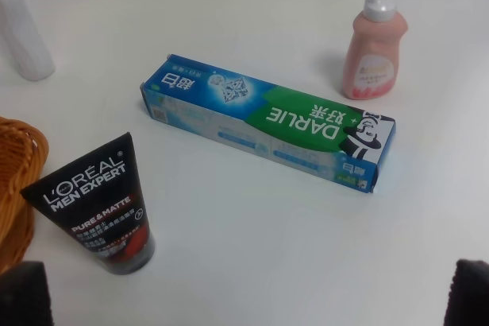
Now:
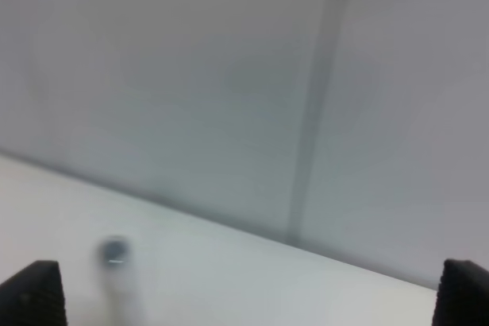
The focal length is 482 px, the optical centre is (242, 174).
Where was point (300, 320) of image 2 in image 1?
[198, 32]
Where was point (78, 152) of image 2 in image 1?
out of view
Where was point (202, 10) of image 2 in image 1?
out of view
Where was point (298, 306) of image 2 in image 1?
[194, 24]
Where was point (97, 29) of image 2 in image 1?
out of view
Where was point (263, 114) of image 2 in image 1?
out of view
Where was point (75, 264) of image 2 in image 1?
out of view
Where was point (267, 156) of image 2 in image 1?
out of view
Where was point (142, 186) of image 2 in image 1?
out of view
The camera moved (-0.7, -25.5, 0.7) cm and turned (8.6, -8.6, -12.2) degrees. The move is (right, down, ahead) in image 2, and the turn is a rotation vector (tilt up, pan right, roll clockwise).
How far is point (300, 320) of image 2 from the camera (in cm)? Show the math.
Match in image 1: (198, 32)
Lens distortion: small
Without the rotation = (198, 32) rotated by (-8.6, 8.6, 12.2) degrees = (293, 109)
Parallax in y = 109 - 320 = -211 px
Pixels from centre = 109 - 174 = -65 px
Depth = (focal length · move down - pixels from centre · move ahead) / parallax = (482 · (-25.5) - (-65) · 0.7) / (-211) = (-12291 - (-45.5)) / (-211) = -12245.5 / (-211) = 58.0 cm
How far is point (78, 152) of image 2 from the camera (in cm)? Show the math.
Match in image 1: out of view, so can't triangulate
Depth ≈ 76.4 cm
